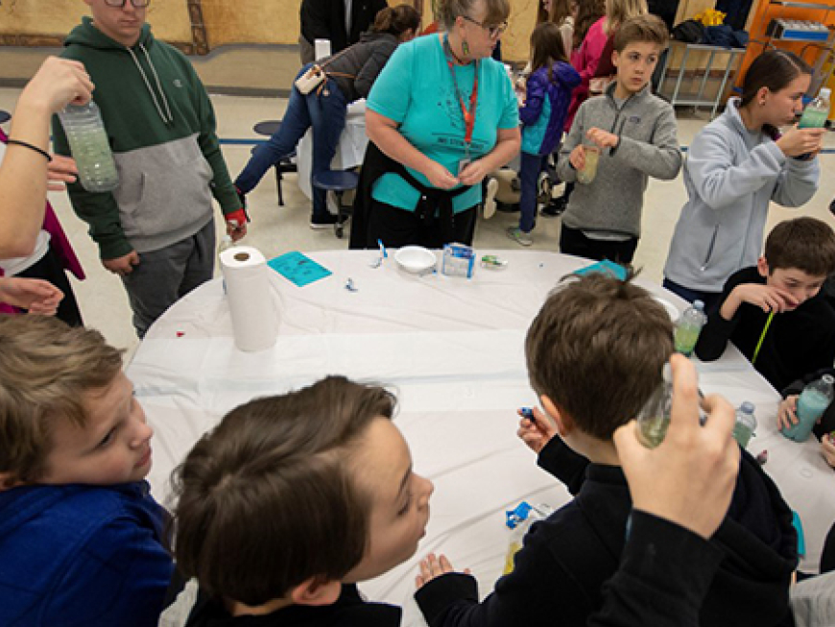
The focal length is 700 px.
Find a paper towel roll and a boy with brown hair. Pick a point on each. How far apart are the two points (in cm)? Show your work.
Paper towel roll: pixel (250, 298), depth: about 166.8 cm
Boy with brown hair: pixel (147, 134), depth: about 181.9 cm
Offset across the image: about 53.1 cm
Depth offset = 181.9 - 166.8 = 15.1 cm
Distance = sqrt(offset across the image^2 + depth offset^2) = sqrt(53.1^2 + 15.1^2) = 55.2 cm
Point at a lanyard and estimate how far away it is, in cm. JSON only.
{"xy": [460, 97], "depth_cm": 207.4}
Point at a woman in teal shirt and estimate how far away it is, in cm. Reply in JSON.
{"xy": [443, 122], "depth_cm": 208.3}
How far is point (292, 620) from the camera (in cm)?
89.8
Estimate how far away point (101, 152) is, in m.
1.752
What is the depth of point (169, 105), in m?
1.853
